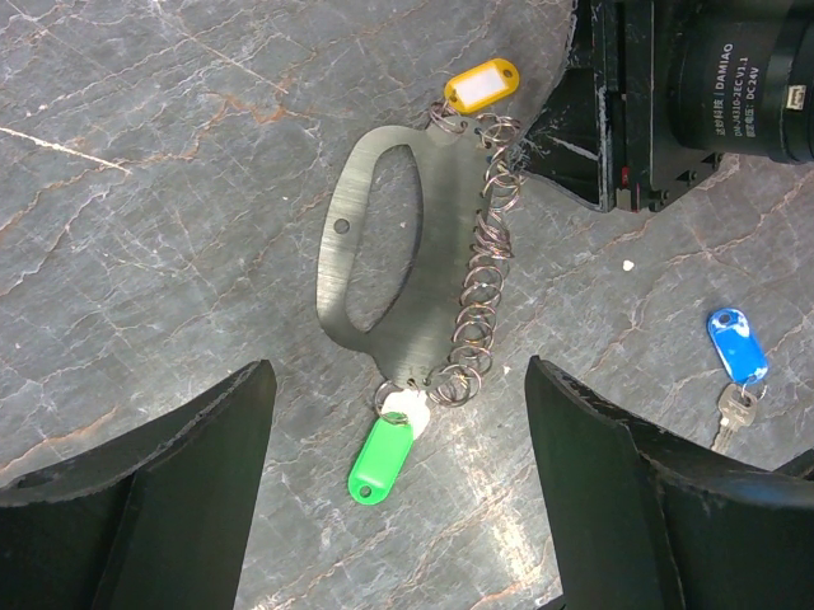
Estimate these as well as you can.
Query: Toward the blue key at (733, 336) in the image: is the yellow-capped key at (486, 83) moved up or down?
(A) down (B) up
Result: A
Query: Pretend the robot grabs the yellow-capped key at (486, 83) and brings it to the blue key at (733, 336). Does the gripper carry it left or right in the frame?
(A) left (B) right
Result: B
Query: Can you tell me if the blue key at (733, 336) is narrow enough for a gripper that opens to 4 cm?
(A) No (B) Yes
Result: B
